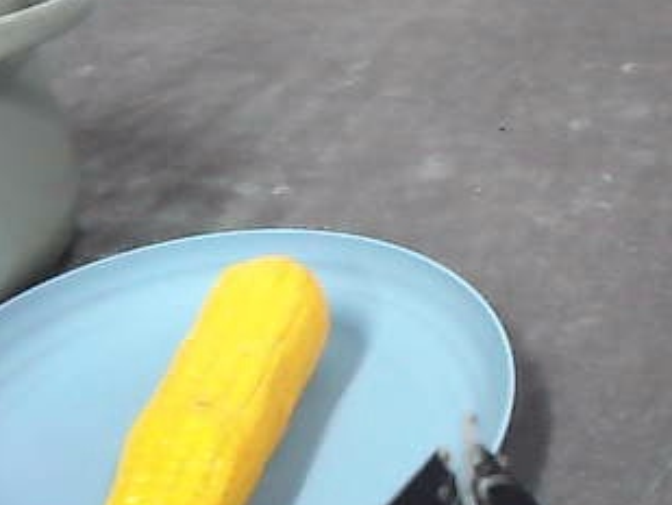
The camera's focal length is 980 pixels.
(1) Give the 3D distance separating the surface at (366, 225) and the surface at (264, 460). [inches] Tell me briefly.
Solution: Around 6.8 inches.
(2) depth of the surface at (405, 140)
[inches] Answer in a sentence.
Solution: It's 20.3 inches away.
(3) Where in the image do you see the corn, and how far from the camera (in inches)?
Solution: (218, 414), 11.1 inches
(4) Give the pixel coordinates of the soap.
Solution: I can't tell, because I don't see any soap.
